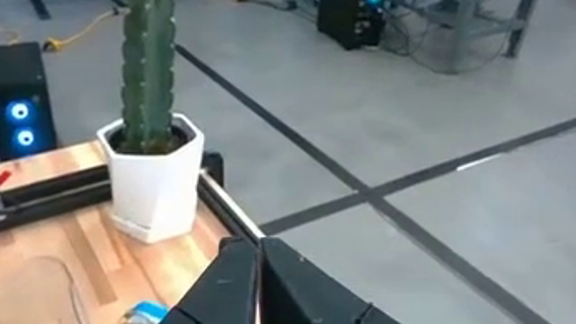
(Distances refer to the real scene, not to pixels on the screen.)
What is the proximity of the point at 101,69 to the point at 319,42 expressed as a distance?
1.503 m

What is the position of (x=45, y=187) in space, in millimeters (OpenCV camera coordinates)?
(-376, 40, 803)

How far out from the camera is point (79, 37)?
3.679 m

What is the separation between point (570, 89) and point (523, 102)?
1.273 ft

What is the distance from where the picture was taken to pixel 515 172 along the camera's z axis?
8.504ft

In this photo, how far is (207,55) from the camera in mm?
3519

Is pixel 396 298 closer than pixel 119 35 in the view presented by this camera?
Yes

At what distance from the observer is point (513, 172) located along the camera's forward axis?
2.591 metres

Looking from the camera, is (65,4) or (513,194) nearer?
(513,194)

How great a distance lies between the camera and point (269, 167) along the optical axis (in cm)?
247.9

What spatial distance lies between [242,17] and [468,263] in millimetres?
2811

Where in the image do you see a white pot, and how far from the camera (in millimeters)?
[151,162], 672 millimeters

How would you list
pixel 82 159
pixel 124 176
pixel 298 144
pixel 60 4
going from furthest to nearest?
pixel 60 4 → pixel 298 144 → pixel 82 159 → pixel 124 176

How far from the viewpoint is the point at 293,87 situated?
3202 millimetres

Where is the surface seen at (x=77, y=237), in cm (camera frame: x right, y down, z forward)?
(-29.8, 10.7, 73.8)

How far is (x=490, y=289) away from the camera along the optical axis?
6.372 feet

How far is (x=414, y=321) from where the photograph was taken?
5.874 feet

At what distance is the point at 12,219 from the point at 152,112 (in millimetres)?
276
